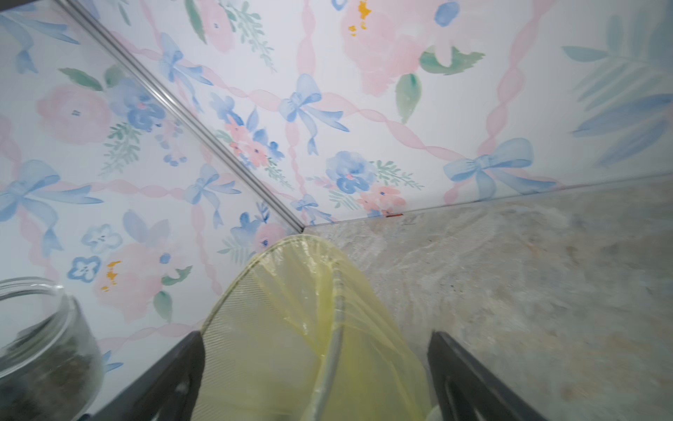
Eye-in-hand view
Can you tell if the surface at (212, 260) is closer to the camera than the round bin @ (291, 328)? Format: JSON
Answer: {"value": false}
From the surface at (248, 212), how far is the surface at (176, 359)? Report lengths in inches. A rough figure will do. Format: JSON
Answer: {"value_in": 33}
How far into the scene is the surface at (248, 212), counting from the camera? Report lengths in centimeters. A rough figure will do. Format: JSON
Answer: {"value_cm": 89}
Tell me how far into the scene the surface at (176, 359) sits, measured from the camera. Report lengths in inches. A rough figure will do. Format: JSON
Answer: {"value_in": 3}
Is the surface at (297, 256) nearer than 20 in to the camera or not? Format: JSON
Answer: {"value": true}
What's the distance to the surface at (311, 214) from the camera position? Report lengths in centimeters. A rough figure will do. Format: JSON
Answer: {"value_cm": 88}
